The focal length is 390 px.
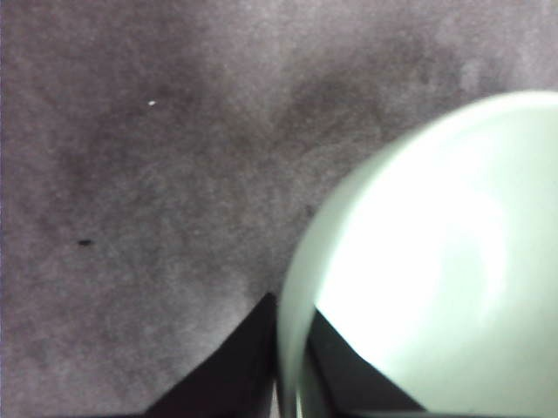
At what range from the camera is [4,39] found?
0.112m

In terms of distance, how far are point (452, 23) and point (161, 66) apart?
110 mm

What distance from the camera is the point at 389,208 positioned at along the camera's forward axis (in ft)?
0.456

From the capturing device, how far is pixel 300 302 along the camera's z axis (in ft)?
0.310

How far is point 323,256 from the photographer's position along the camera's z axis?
0.095 m

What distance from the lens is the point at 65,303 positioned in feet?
0.405

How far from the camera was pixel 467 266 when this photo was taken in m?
0.153

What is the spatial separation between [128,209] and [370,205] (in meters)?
0.080

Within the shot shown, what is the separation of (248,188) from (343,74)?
54mm

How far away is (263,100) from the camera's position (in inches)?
5.32

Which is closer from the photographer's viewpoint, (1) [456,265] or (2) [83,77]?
(2) [83,77]

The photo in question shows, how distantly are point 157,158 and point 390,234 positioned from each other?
84 mm

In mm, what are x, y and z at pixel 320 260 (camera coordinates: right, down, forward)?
(8, 12, 95)

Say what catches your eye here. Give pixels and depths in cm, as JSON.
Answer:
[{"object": "bowl", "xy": [436, 261], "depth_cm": 15.1}]

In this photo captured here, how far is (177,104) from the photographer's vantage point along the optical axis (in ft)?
0.417

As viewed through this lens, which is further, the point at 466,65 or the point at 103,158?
the point at 466,65

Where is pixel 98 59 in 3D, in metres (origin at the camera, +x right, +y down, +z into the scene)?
(-0.056, -0.045, 0.120)
